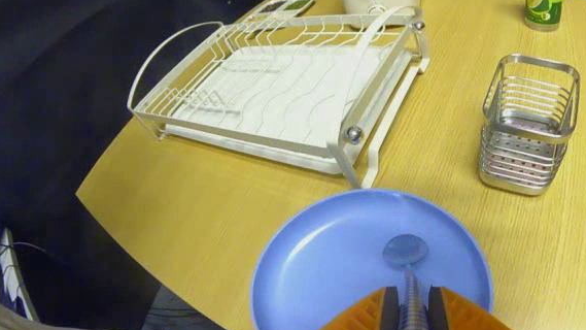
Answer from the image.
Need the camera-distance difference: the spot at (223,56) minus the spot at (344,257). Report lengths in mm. 376 millimetres.
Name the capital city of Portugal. The capital of Portugal is Lisbon.
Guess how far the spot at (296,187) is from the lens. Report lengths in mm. 360 millimetres.
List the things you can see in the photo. Plate, spoon, dish rack, metal basket, green can, table
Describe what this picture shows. A gripper with orange fingers holds a spoon over a round plate on a wooden table, with a dish rack and a metal wire basket nearby.
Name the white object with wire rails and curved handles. It is a dish drying rack.
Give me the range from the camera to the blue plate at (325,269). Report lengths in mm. 265 millimetres.
